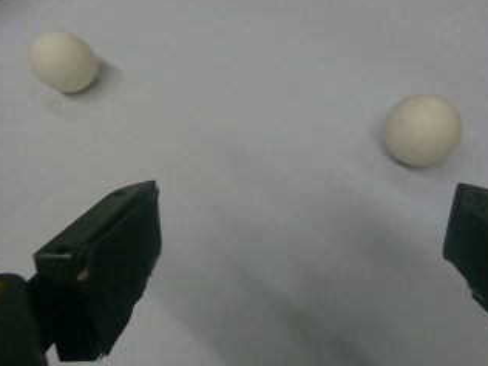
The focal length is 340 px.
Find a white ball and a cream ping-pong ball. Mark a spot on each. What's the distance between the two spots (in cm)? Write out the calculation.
White ball: pixel (423, 121), depth ≈ 17.2 cm
Cream ping-pong ball: pixel (62, 57), depth ≈ 21.4 cm
Offset in the image plane ≈ 21.8 cm
Depth offset = 21.4 - 17.2 = 4.2 cm
Straight-line distance = √(offset in the image plane² + depth offset²) = √(21.8² + 4.2²) = 22.2 cm
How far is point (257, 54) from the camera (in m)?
0.257
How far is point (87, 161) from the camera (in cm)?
21.3
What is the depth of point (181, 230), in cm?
18.7
